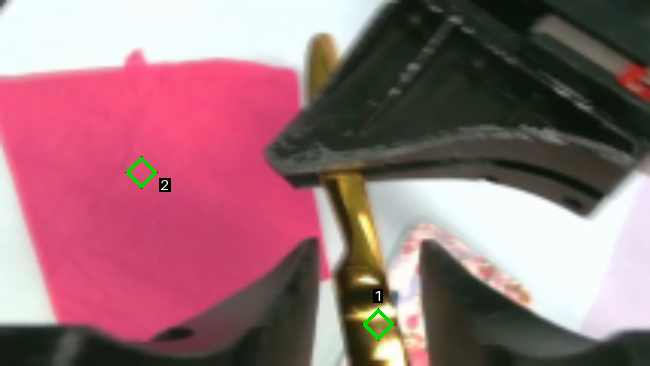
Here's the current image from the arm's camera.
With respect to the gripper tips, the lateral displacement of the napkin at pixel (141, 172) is 16 cm left.
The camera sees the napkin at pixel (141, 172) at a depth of 33 cm.
